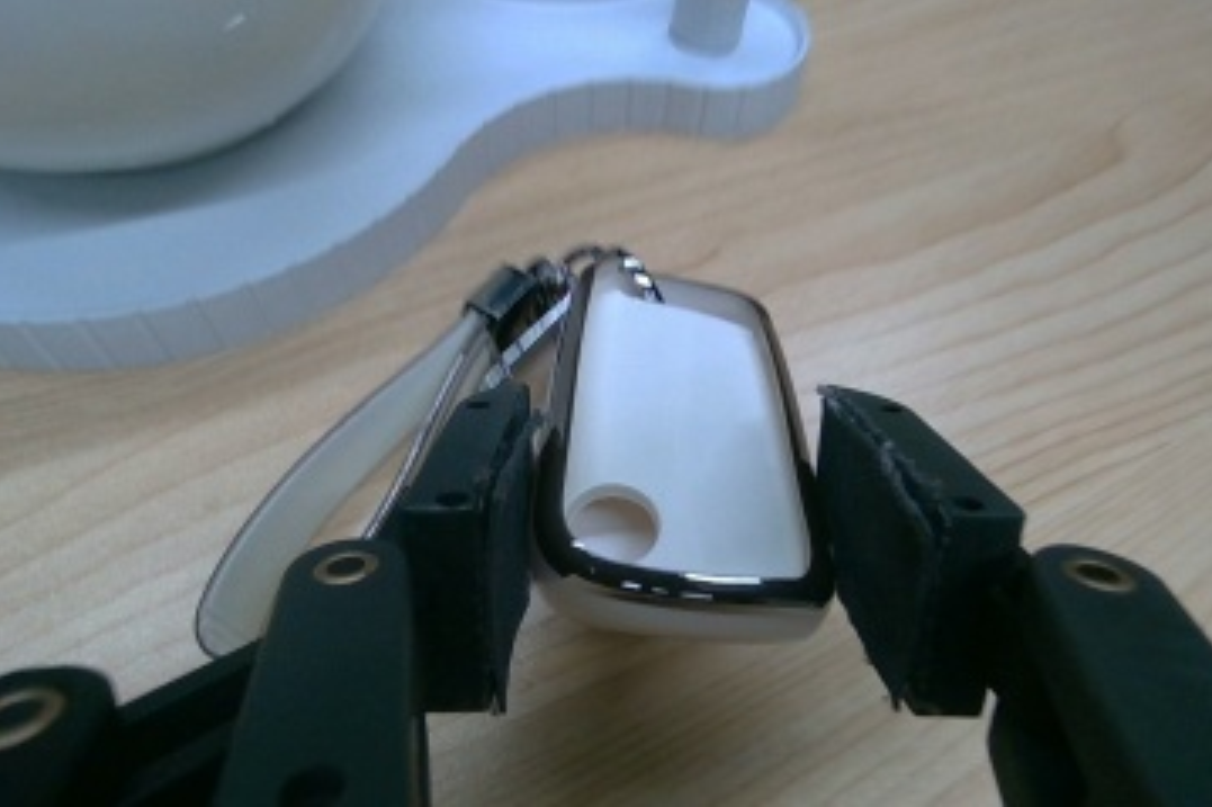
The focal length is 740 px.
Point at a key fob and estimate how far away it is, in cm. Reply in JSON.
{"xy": [680, 545], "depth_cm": 8.8}
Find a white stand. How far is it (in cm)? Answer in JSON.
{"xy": [106, 271], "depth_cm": 14.7}
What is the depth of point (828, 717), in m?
0.121
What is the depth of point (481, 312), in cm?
15.7
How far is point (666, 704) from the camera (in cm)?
12.1
